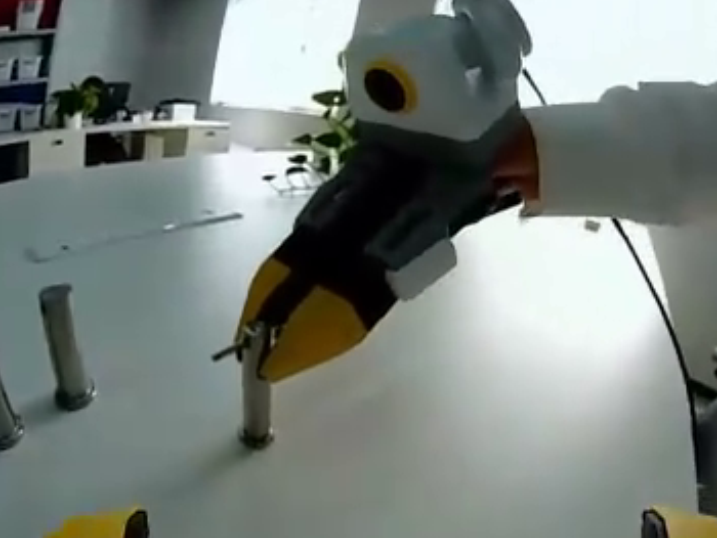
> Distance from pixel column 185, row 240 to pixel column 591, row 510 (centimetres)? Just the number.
45
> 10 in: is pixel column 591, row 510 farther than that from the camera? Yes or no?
no
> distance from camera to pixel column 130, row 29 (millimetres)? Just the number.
4223
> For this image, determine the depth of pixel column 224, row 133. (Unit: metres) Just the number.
3.23
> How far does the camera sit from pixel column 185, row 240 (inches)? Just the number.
18
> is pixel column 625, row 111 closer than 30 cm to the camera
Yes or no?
yes
